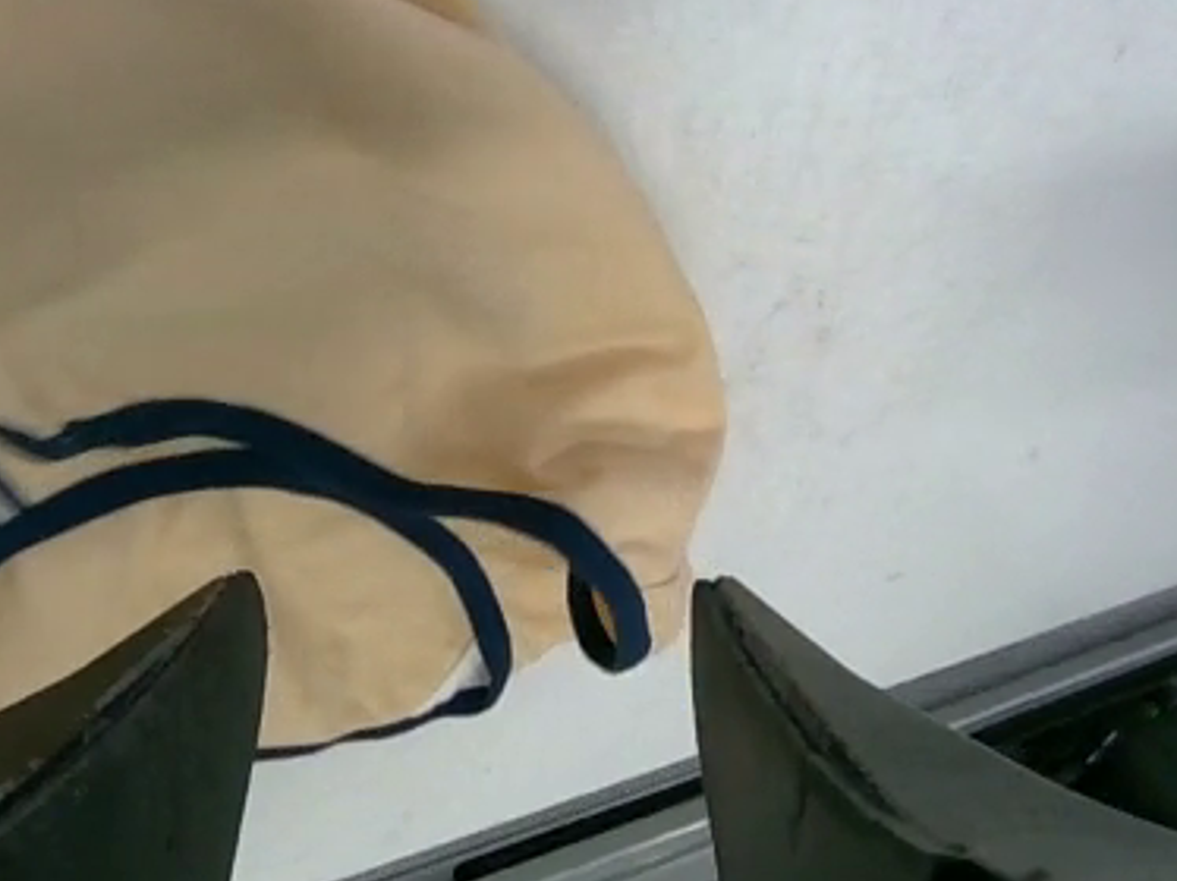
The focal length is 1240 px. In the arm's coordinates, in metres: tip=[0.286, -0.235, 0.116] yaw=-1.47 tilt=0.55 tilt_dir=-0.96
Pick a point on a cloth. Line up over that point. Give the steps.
Cloth: at (133, 243)
Going straight down, the gripper lands at: (237, 253)
Gap right in the image ~ -0.018 m
Gap up in the image ~ 0.006 m
Image right, in the arm's axes = (cos(yaw), sin(yaw)) = (cos(-1.47), sin(-1.47)) = (0.101, -0.995)
Image up, in the arm's axes = (-sin(yaw), cos(yaw)) = (0.995, 0.101)
Move = gap right * image right + gap up * image up = -0.018 * (0.101, -0.995) + 0.006 * (0.995, 0.101) = (0.004, 0.019) m
New position = tip + move = (0.286, -0.235) + (0.004, 0.019) = (0.290, -0.216) m
Length of the move = sqrt(0.004**2 + 0.019**2) = 0.019 m
Already lined up (within 0.02 m)? 0.019 < 0.02, so yes
